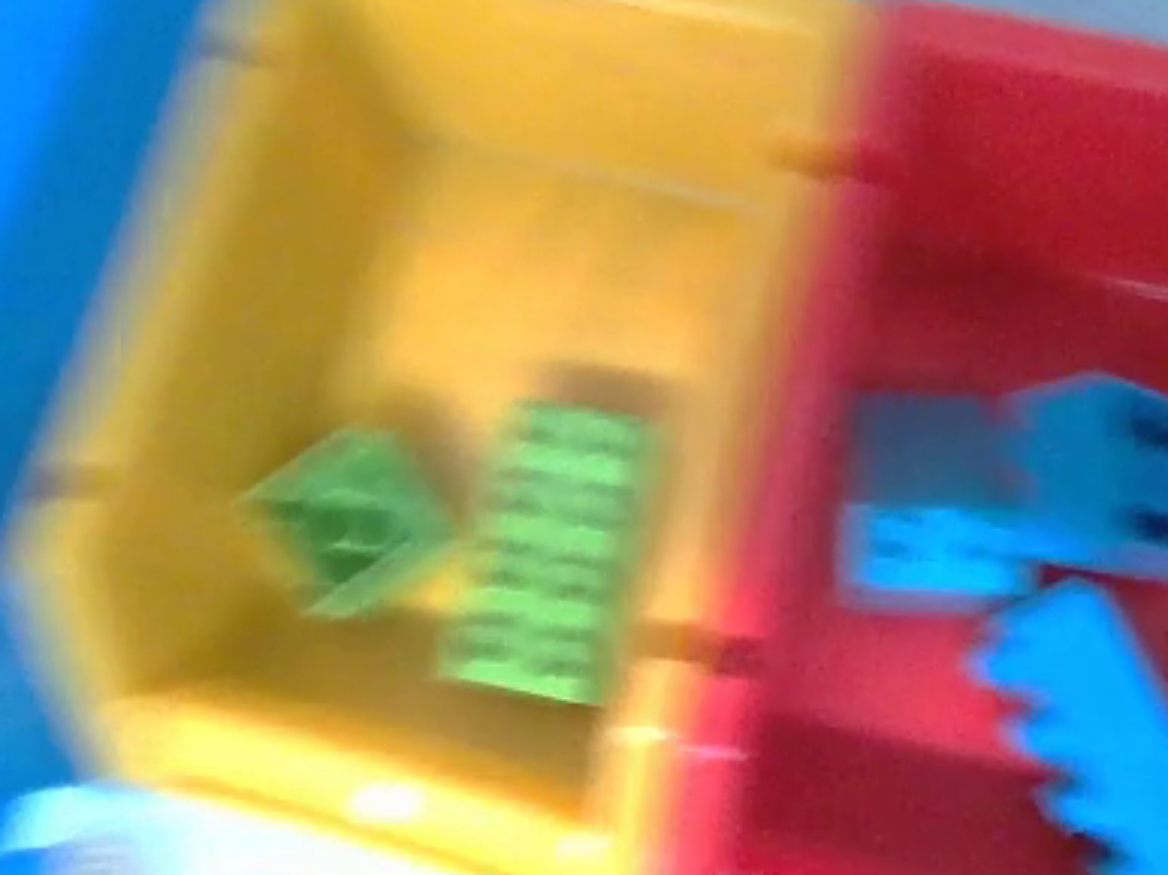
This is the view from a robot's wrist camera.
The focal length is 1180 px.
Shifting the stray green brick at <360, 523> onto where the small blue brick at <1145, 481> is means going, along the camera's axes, 15.8 cm right, 0.8 cm up and 3.9 cm back.
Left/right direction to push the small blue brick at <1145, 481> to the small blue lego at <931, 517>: left.
